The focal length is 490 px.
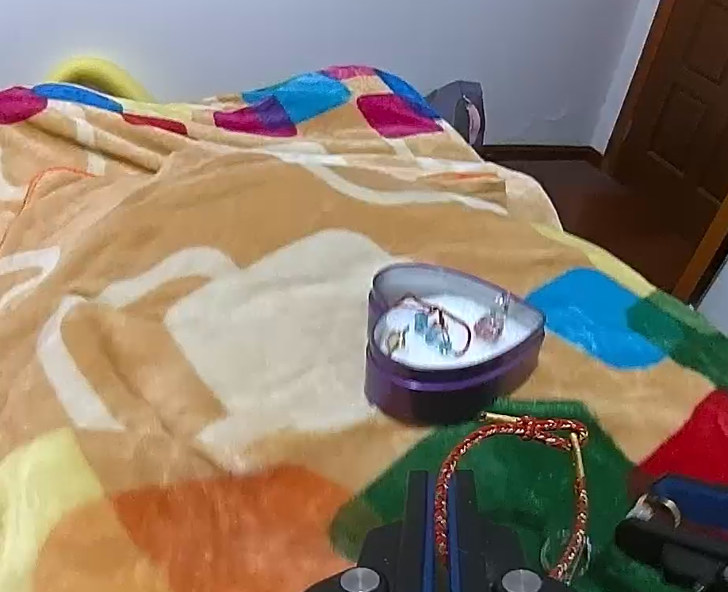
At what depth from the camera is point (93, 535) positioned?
0.464 ft

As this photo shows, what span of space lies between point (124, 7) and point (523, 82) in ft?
4.62

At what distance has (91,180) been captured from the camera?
46.4 centimetres

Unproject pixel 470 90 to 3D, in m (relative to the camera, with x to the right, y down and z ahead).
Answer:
(0.302, -0.637, 1.381)

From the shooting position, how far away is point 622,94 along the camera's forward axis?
1.80 m

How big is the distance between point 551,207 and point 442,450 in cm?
46.3

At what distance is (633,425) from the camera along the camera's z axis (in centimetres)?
22.3

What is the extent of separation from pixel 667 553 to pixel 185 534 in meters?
0.17

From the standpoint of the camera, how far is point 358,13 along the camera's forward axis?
1294mm

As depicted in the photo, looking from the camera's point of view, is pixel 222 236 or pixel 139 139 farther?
pixel 139 139

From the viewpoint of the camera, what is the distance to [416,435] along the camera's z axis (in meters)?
0.23

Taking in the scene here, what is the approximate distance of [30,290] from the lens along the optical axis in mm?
315

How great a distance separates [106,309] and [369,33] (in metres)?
1.37

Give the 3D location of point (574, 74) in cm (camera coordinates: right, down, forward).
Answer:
(81.8, -94.9, 173.8)

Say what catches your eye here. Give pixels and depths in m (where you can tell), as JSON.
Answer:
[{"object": "colourful patchwork blanket", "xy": [166, 368], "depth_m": 0.244}, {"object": "purple heart-shaped tin", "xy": [451, 352]}]

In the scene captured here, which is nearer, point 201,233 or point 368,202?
point 201,233

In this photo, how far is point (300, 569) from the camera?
149mm

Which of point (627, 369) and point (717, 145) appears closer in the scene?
point (627, 369)
